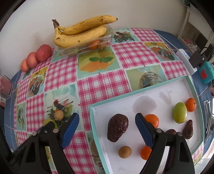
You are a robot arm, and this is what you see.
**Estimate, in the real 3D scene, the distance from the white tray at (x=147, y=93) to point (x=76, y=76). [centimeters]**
18.5

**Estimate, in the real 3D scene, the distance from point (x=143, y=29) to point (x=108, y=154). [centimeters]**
49.1

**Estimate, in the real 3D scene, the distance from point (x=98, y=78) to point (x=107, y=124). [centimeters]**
11.0

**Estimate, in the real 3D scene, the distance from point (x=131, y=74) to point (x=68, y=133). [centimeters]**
18.3

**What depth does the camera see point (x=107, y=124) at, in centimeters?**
16.2

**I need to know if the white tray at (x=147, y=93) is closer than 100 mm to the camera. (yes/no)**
no

